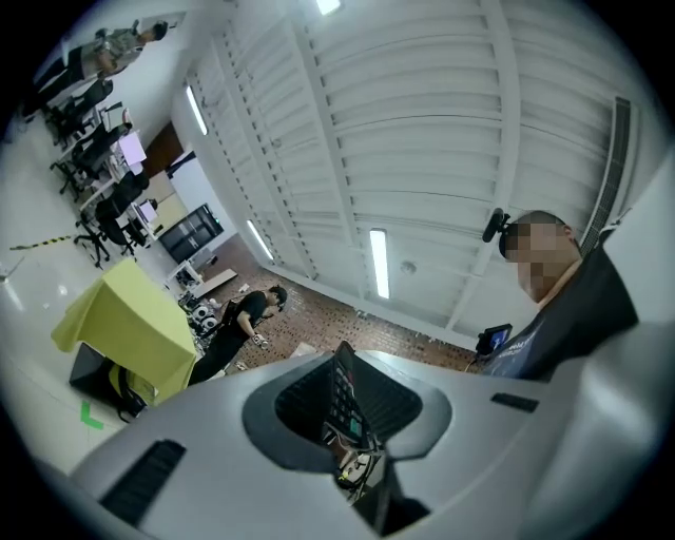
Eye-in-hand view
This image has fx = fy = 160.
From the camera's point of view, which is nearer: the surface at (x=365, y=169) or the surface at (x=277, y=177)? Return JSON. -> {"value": "surface at (x=365, y=169)"}
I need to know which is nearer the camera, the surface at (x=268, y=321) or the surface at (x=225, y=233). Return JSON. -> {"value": "surface at (x=268, y=321)"}
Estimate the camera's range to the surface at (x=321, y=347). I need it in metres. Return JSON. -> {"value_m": 2.67}
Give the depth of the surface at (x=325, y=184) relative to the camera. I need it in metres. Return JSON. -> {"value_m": 2.06}
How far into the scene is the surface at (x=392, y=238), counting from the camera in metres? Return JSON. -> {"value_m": 2.10}
